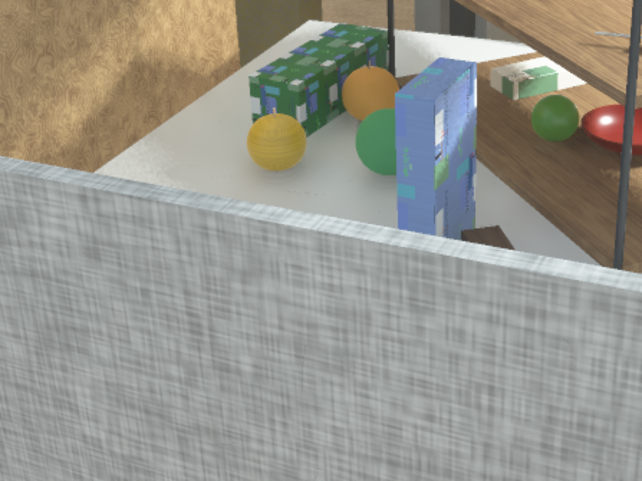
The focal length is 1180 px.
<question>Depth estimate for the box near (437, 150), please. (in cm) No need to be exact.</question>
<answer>102</answer>
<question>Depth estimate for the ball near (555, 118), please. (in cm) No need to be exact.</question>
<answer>126</answer>
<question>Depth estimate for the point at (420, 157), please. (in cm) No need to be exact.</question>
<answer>103</answer>
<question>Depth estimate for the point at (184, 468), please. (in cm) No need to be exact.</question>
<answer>92</answer>
